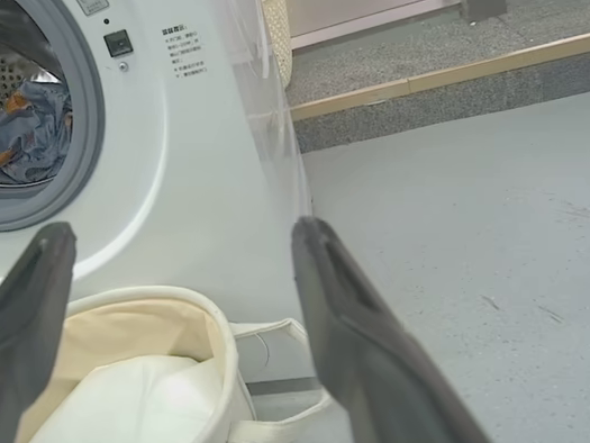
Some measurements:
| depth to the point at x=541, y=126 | 110 cm |
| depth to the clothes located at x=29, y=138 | 65 cm |
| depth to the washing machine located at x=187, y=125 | 51 cm |
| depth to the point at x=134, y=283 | 62 cm |
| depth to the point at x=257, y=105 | 60 cm |
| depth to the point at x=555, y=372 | 68 cm |
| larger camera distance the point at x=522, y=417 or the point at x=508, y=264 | The point at x=508, y=264 |
